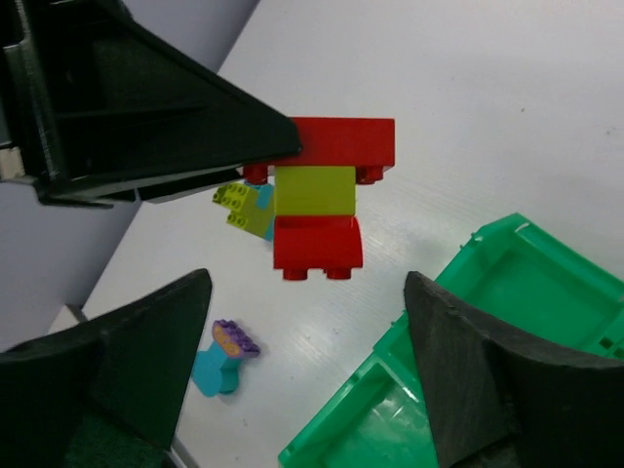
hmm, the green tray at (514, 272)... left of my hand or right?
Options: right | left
right
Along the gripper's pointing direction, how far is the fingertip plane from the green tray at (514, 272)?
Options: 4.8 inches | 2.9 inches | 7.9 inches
4.8 inches
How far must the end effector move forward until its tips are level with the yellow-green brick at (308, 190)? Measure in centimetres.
2.5 centimetres
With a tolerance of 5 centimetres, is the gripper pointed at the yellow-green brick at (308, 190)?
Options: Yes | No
Yes
